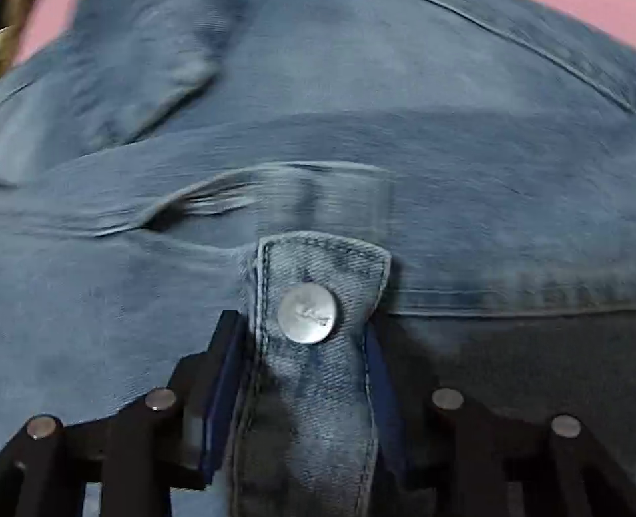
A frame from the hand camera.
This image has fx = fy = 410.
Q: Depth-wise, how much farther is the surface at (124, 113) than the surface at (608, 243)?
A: ~6.7 cm.
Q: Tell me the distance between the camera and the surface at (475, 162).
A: ~11.9 cm.
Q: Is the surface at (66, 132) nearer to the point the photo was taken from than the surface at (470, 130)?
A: No.
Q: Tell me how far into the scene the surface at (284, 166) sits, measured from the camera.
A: ~12.9 cm.
